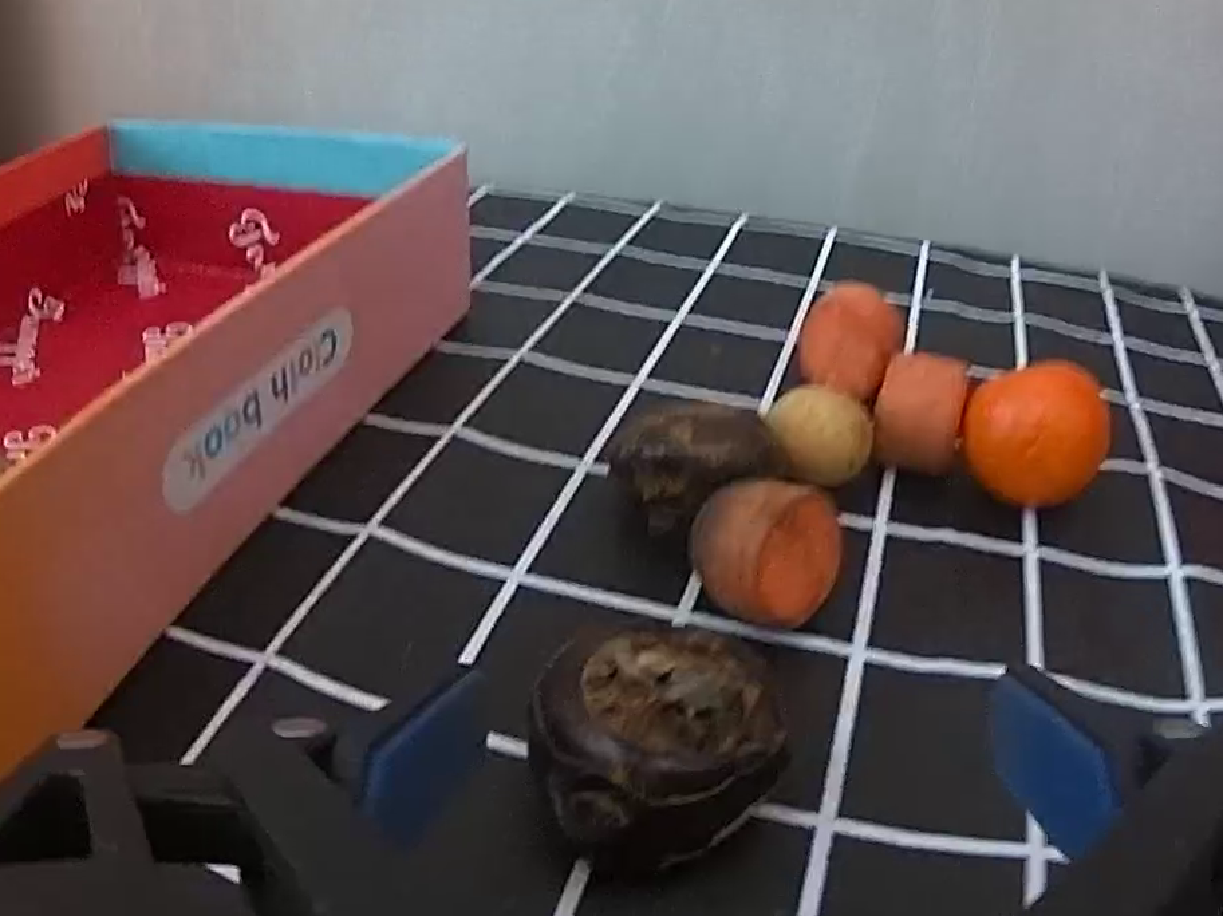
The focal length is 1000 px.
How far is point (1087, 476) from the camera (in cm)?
24.9
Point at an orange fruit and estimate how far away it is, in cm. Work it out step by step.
Position in the image: (1038, 423)
Edges: (1017, 370), (1058, 502)
Apparent span = √((1058 - 1017)² + (502 - 370)²) = 138 px
Physical span ≈ 3.6 cm
Distance from the camera = focal length × physical span / apparent span = 1000 × 3.6 / 138 = 26.1 cm
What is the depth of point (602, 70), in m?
0.444
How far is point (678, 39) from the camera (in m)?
0.430
